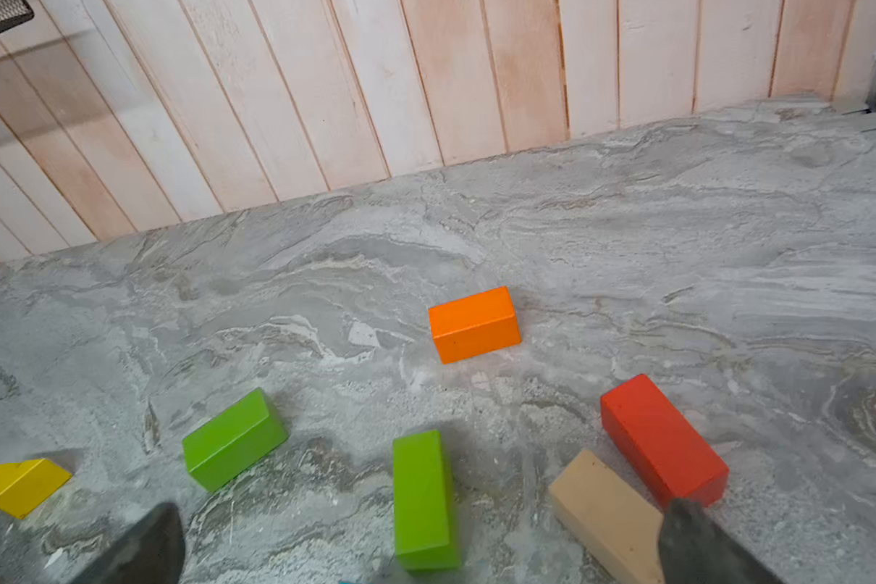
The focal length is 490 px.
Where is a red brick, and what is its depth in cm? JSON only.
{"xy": [682, 468], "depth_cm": 23.4}
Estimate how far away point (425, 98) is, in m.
0.51
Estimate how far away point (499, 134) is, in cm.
51.8
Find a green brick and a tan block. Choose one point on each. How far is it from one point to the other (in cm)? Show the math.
Green brick: at (243, 435), depth: about 33.1 cm
Tan block: at (605, 514), depth: about 23.0 cm
Offset across the image: about 20.9 cm
Depth offset = 33.1 - 23.0 = 10.1 cm
Straight-line distance = sqrt(offset across the image^2 + depth offset^2) = sqrt(20.9^2 + 10.1^2) = 23.2 cm
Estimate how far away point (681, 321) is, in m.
0.32
